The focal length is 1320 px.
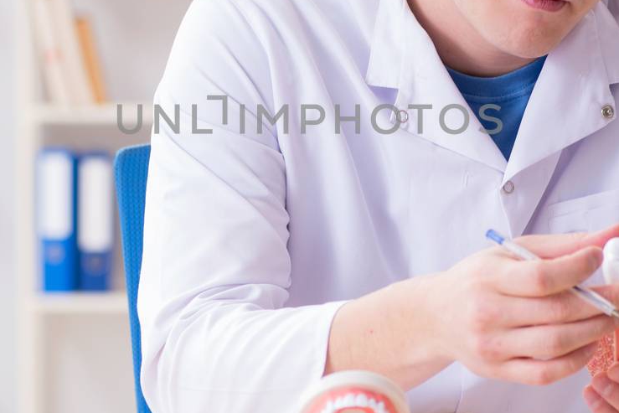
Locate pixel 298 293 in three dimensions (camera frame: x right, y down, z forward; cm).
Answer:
(-1, 9, 143)

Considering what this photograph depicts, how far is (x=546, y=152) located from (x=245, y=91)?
1.05 ft

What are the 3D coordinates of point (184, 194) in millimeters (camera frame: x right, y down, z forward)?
(-121, -11, 1275)

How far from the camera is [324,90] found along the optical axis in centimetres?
140

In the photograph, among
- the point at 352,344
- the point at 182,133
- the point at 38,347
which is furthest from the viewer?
the point at 38,347

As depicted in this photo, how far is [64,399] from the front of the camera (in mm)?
3205

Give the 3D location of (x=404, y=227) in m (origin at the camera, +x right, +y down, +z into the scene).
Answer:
(0.10, 0.02, 1.41)

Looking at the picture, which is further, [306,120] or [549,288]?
[306,120]

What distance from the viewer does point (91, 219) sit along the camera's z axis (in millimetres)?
2934

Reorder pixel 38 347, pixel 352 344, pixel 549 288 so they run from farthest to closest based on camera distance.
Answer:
pixel 38 347 > pixel 352 344 > pixel 549 288

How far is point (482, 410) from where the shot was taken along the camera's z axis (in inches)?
53.6

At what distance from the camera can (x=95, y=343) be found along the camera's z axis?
126 inches

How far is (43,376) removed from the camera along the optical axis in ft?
10.00

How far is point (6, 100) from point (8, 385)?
0.68m

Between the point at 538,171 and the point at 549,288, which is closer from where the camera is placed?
the point at 549,288

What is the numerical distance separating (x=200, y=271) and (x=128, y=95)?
1.98m

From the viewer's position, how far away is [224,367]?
113cm

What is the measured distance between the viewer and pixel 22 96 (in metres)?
2.92

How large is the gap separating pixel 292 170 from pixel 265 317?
0.96 feet

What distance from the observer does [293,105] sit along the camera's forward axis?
1.39m

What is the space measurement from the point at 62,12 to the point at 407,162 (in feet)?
5.51

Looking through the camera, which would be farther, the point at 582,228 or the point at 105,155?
the point at 105,155

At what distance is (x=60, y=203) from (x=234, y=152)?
5.47 ft
